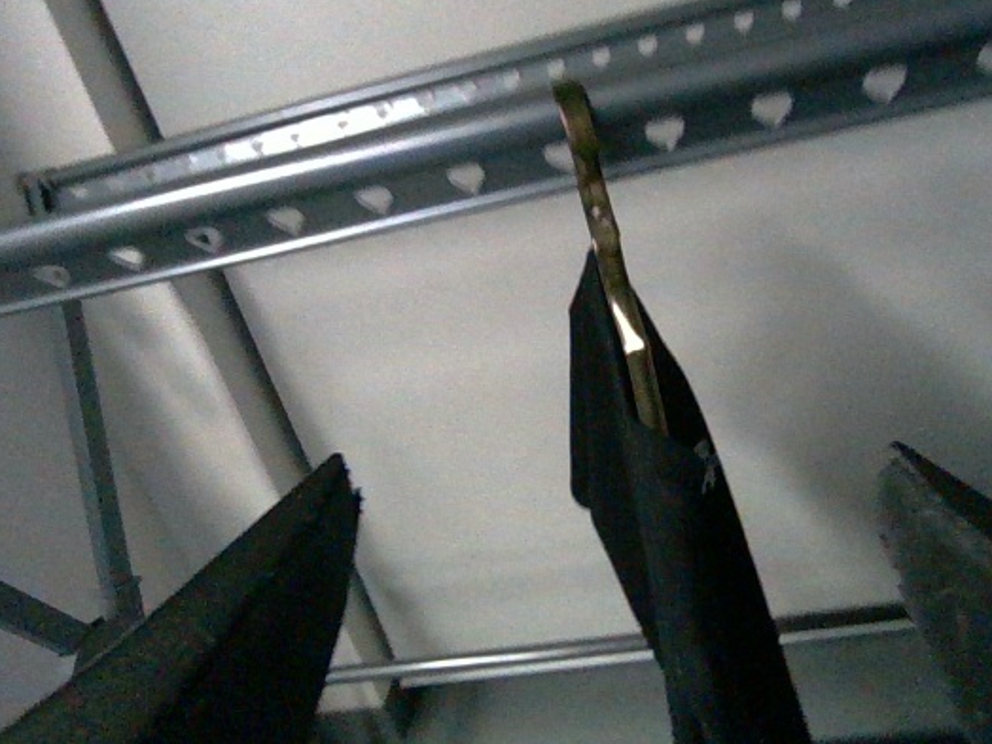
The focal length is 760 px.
How close are the fingertips to the heart-punched rail near (500, 167), distance-wise? Answer in meters. 0.273
